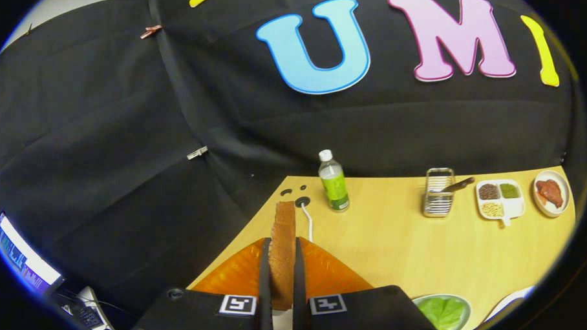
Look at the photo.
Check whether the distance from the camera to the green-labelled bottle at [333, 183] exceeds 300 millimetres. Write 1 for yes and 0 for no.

1

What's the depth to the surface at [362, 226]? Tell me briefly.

Close to 506 millimetres.

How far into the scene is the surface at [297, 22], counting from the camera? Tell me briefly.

I'd say 479 millimetres.

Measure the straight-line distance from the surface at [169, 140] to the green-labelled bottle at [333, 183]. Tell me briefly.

Around 661 millimetres, point to point.

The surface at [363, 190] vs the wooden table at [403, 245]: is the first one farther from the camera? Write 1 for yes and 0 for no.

1

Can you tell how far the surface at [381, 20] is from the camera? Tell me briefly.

Roughly 386 millimetres.

